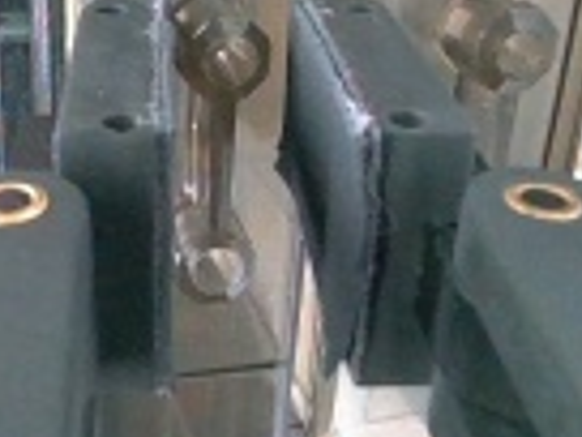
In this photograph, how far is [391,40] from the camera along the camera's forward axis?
0.096 meters

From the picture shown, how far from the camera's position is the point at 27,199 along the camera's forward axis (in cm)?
7.7

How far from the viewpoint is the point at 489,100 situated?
11.4 centimetres

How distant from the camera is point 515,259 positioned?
7.3 cm

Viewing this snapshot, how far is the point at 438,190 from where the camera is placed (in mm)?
85

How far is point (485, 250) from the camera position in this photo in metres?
0.075

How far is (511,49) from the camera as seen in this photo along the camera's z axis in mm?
109

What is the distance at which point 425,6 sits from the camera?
110 mm
